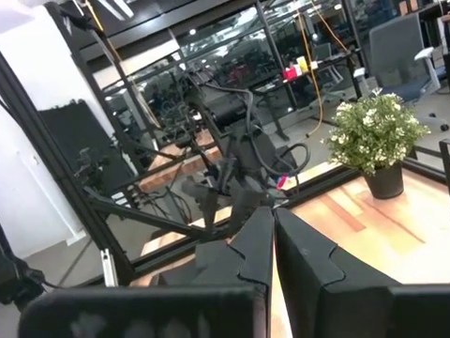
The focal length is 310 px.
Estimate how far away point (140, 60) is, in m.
4.942
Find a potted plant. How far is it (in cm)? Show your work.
Location: (376, 134)
Opposite edges: (361, 170), (394, 95)
Size in the image = √((394 - 361)² + (170 - 95)²) = 82 px
Real size ≈ 15.6 cm
Distance = focal length × real size / size in the image = 310 × 15.6 / 82 = 59.0 cm
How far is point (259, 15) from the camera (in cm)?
447.5
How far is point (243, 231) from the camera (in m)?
0.085
